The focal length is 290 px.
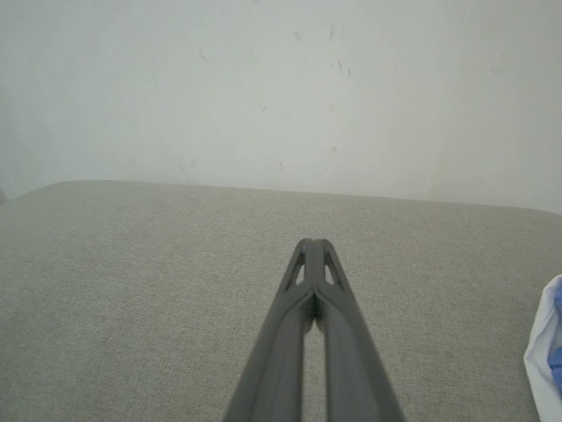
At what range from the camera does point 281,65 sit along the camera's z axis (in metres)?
0.56

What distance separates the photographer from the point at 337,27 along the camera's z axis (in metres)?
0.49

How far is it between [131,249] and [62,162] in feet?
2.26

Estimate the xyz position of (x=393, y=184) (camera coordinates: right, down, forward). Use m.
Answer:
(0.249, -0.059, 0.621)

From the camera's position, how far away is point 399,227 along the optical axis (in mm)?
391

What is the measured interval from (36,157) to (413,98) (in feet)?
3.41

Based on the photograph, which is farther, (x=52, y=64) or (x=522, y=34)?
(x=52, y=64)

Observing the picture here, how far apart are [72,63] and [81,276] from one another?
589 millimetres

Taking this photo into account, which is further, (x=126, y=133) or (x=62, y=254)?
(x=126, y=133)

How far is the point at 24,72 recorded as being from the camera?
75.0cm

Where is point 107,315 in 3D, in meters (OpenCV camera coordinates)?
(-0.170, 0.103, 0.302)

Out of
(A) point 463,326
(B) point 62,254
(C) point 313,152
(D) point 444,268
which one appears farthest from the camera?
(C) point 313,152

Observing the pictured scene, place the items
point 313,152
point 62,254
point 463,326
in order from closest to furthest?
point 463,326
point 62,254
point 313,152

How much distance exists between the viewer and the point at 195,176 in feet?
2.53

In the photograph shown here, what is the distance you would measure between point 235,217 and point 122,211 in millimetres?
188

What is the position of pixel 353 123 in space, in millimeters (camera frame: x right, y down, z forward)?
(148, -179, 576)

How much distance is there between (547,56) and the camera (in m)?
0.42

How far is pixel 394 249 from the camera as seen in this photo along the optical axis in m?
0.35

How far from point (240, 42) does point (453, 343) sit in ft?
1.94

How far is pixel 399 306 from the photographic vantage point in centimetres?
27.1

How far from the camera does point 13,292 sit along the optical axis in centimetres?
34.5

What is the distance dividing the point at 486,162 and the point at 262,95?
0.48m

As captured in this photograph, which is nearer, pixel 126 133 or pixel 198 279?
pixel 198 279
